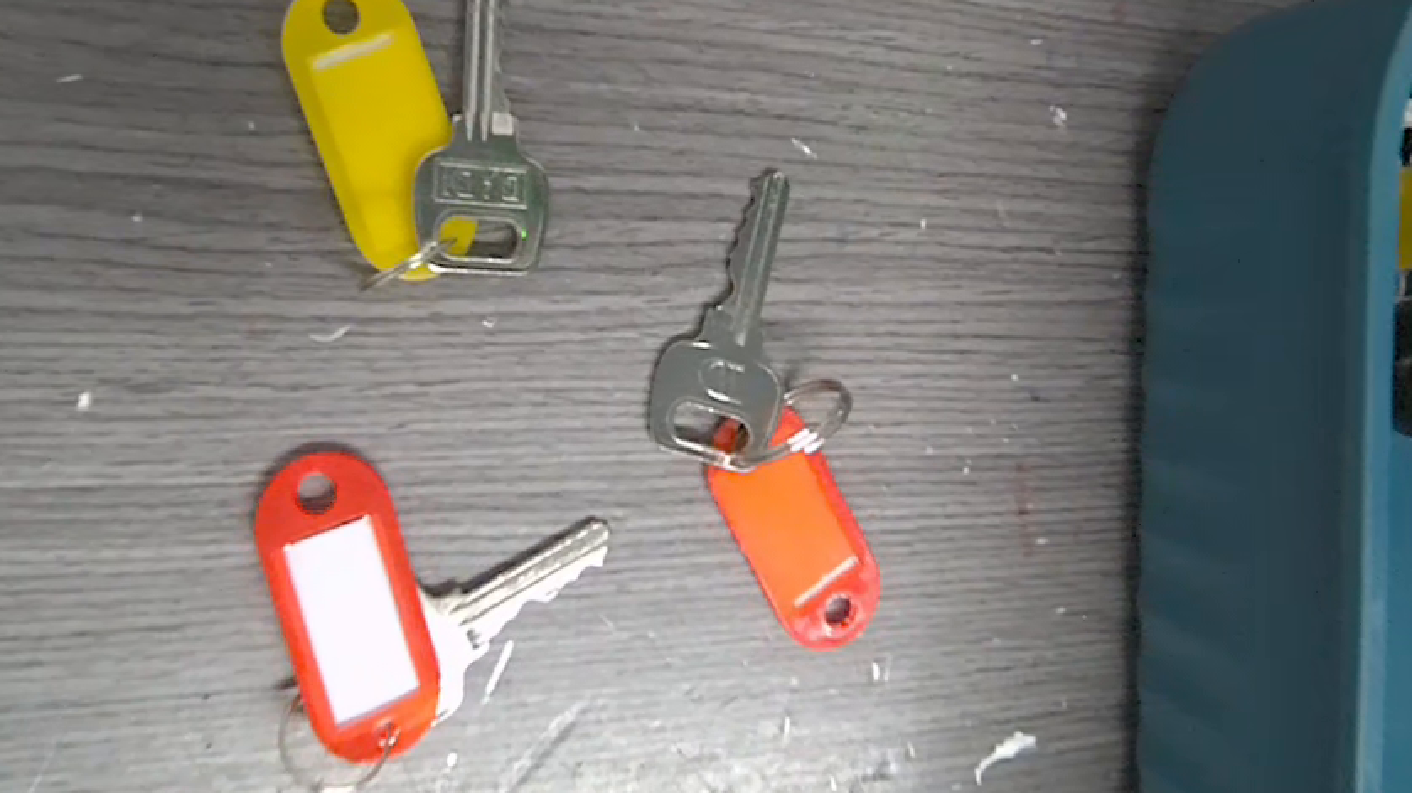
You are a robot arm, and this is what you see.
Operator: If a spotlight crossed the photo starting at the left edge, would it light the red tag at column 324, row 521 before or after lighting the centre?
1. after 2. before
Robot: 2.
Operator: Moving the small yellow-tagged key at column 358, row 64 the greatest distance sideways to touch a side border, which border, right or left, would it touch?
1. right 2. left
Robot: 1.
